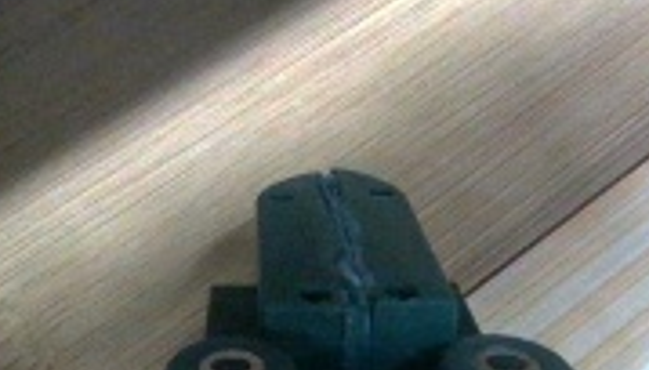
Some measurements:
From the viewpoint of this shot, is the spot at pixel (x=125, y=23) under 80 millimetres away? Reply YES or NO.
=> NO
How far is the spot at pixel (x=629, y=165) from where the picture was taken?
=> 125 millimetres
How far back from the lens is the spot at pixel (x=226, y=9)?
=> 143 millimetres
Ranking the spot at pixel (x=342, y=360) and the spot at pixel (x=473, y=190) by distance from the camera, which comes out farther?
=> The spot at pixel (x=473, y=190)
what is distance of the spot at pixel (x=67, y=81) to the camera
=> 137 millimetres
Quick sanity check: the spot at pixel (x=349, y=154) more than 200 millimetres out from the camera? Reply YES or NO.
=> NO
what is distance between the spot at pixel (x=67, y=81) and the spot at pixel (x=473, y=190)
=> 72 millimetres
